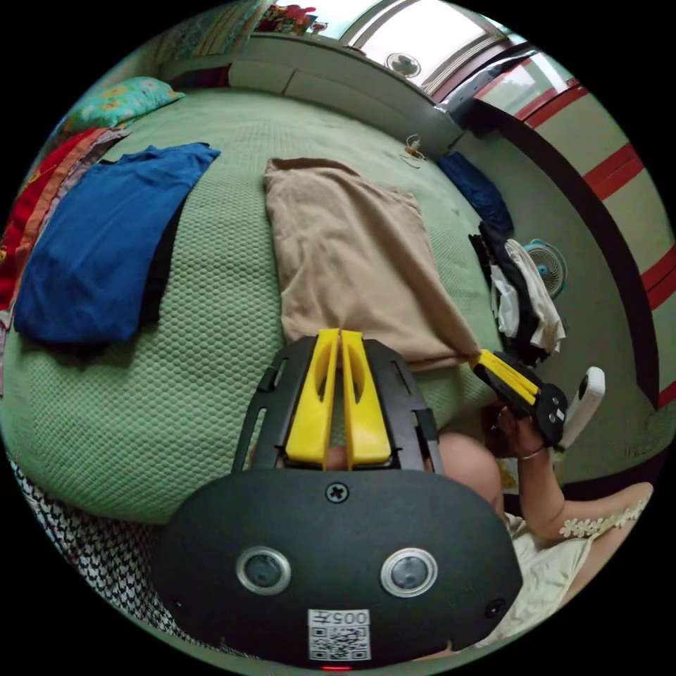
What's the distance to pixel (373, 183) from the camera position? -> 40.5 centimeters
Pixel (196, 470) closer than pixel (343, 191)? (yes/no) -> yes
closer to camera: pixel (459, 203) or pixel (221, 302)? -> pixel (221, 302)
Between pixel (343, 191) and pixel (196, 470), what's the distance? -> 45.0 centimeters
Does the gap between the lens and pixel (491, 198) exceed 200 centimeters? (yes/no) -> no
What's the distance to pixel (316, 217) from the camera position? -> 25.4 centimeters
